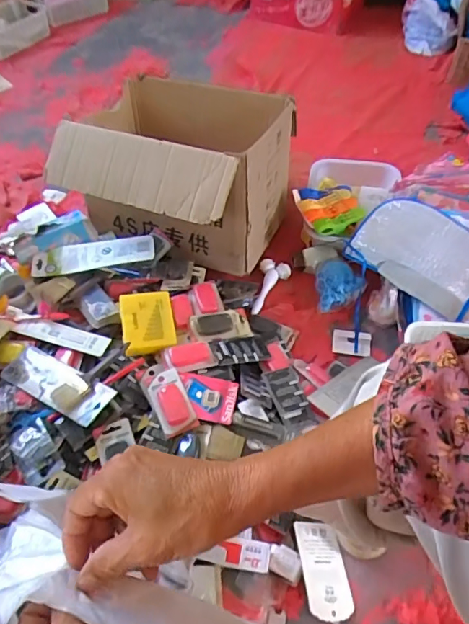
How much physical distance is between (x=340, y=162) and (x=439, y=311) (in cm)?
46.5

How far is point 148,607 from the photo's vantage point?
0.965ft

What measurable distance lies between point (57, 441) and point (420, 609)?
572 millimetres

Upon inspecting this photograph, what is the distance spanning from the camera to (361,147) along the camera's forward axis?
1404 millimetres

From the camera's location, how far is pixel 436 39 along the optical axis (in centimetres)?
166.3

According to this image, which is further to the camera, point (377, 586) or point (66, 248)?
point (66, 248)

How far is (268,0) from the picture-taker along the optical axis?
1.729 metres

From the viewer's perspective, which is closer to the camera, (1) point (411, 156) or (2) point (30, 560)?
(2) point (30, 560)

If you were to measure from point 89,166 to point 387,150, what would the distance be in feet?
2.786

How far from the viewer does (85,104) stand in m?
1.489

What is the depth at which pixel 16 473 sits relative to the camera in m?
0.686

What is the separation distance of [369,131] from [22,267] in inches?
41.90

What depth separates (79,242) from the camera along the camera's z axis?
3.164ft

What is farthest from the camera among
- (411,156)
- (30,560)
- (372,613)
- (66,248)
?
(411,156)

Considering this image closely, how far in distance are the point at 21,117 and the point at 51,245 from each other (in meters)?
0.813

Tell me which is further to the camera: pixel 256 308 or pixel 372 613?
pixel 256 308

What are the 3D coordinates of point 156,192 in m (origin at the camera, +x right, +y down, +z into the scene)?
(-0.135, -0.208, 0.838)

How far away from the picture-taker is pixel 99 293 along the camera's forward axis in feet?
2.981

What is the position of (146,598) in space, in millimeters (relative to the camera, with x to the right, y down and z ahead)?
(-55, 178, 298)

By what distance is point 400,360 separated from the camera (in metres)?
0.329

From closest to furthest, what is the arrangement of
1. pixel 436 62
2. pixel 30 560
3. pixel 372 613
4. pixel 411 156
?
1. pixel 30 560
2. pixel 372 613
3. pixel 411 156
4. pixel 436 62

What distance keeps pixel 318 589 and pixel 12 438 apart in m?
0.497

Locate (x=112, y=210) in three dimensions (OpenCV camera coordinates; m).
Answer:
(-0.256, -0.214, 1.014)
